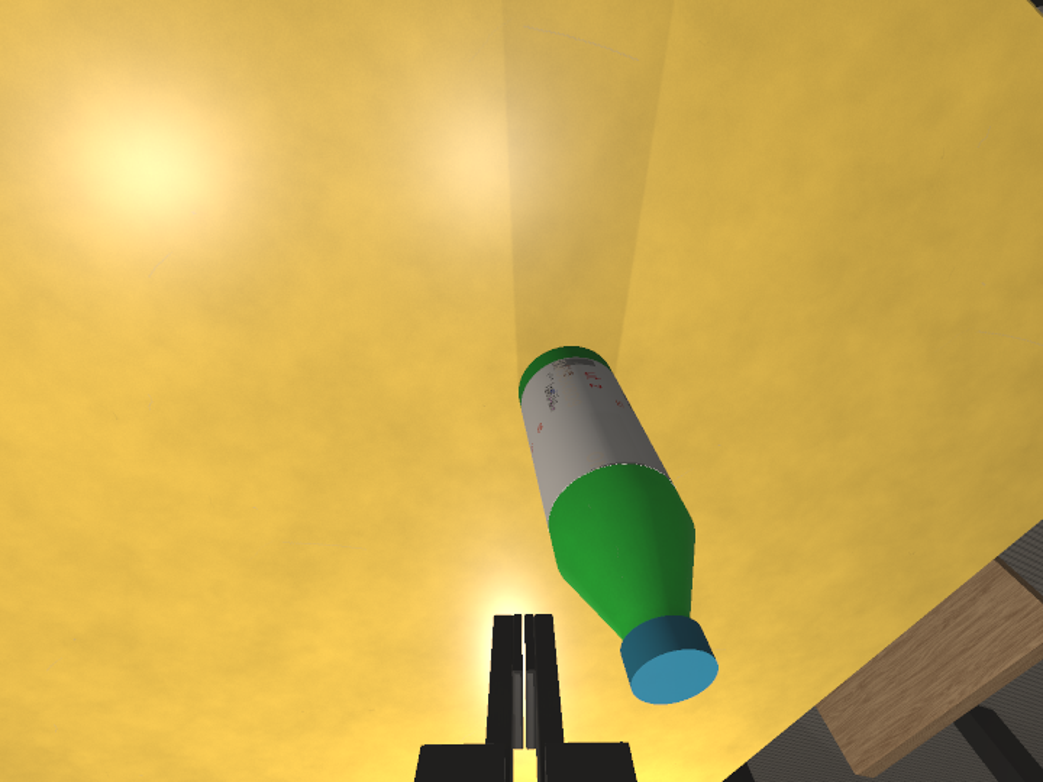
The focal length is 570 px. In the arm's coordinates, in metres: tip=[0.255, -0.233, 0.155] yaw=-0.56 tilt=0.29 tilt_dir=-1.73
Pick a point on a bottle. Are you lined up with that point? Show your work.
Bottle: pixel (616, 520)
Going straight down, the gripper lands at: (478, 326)
Error right in the picture ~ 0.044 m
Error up in the picture ~ -0.021 m
Picture right, in the arm's axes = (cos(yaw), sin(yaw)) = (cos(-0.56), sin(-0.56)) = (0.847, -0.531)
Picture up, in the arm's axes = (-sin(yaw), cos(yaw)) = (0.531, 0.847)
Move = error right * picture right + error up * picture up = 0.044 * (0.847, -0.531) + (-0.021) * (0.531, 0.847) = (0.026, -0.041) m
Goal = tip + move = (0.255, -0.233) + (0.026, -0.041) = (0.281, -0.274) m
Length of the move = sqrt(0.026**2 + (-0.041)**2) = 0.049 m
Lined up (within 0.02 m)? 0.049 >= 0.02, so no
